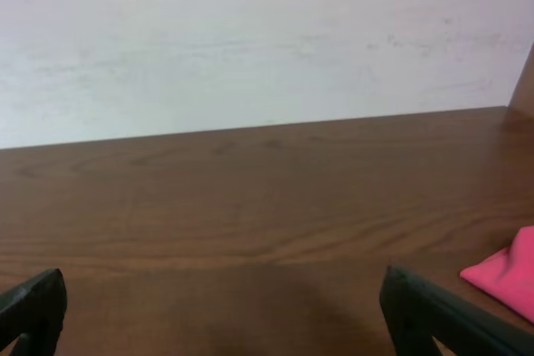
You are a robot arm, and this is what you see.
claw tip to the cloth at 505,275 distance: 29.1 centimeters
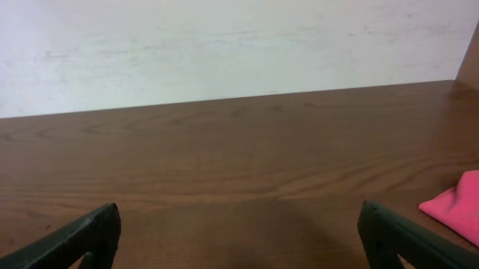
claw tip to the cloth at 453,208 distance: 29.0 centimeters
